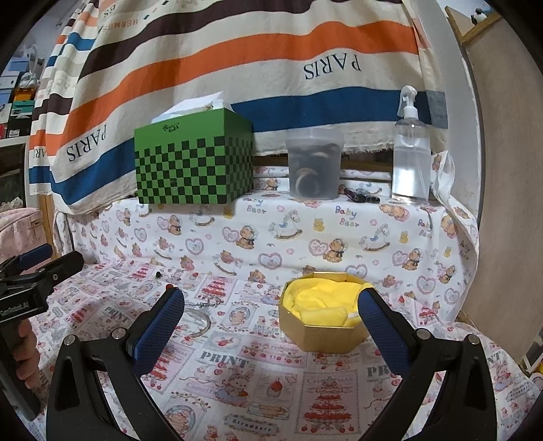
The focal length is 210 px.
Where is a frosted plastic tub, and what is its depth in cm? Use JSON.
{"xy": [315, 149], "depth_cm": 27.9}
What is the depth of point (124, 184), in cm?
35.2
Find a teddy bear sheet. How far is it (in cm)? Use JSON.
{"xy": [240, 382], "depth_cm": 15.9}
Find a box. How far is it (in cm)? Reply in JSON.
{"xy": [195, 158], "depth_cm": 26.7}
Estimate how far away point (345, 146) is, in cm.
33.3
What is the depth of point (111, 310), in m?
0.226
